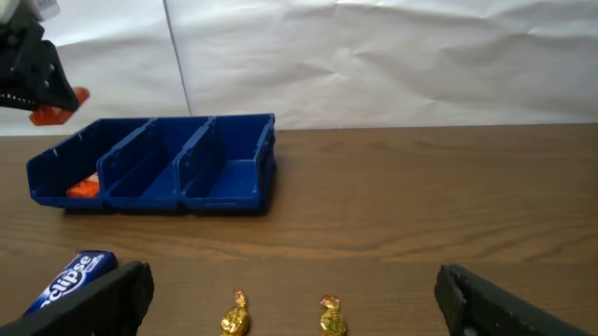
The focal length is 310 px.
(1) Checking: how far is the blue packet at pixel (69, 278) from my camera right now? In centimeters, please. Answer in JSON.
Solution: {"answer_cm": 28.6}
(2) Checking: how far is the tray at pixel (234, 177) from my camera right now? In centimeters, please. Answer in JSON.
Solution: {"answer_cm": 46.6}
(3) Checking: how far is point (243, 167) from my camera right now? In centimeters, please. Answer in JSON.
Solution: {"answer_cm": 49.1}
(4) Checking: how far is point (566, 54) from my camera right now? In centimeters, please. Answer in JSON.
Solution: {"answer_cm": 50.7}
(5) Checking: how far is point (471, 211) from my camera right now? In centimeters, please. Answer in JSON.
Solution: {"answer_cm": 37.7}
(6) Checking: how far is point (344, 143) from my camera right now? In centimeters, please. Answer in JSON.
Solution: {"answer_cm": 55.7}
